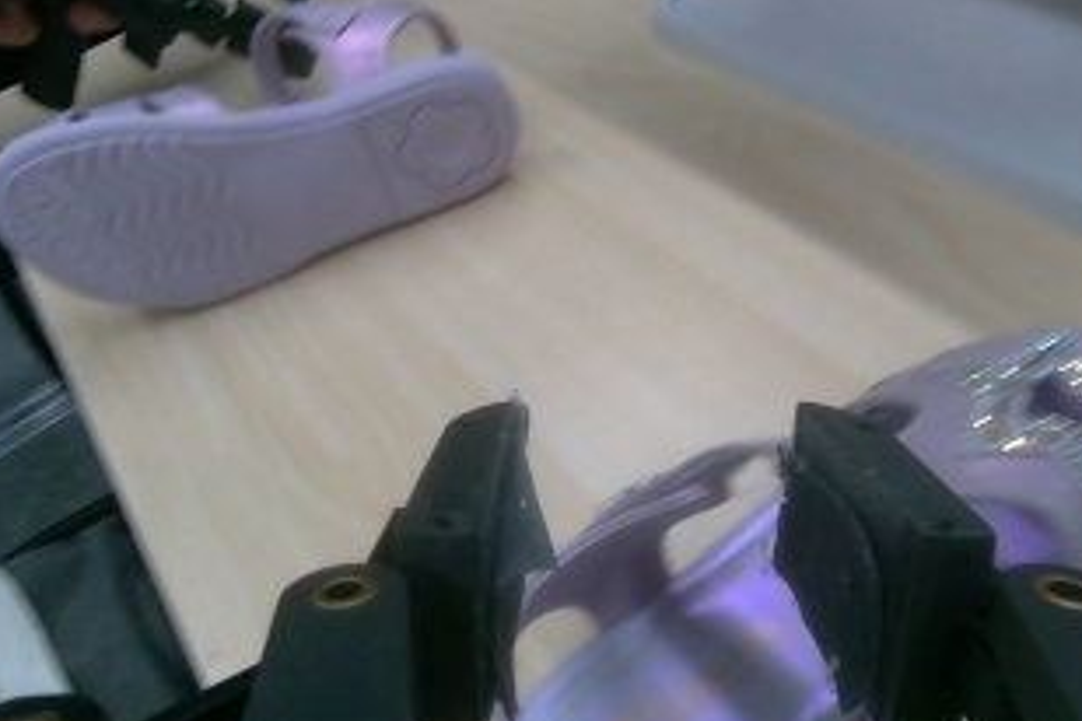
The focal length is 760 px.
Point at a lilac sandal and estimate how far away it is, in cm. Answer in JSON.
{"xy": [169, 201], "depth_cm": 25.0}
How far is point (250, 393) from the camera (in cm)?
25.7
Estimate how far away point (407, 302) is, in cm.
27.0
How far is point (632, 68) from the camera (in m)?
0.336
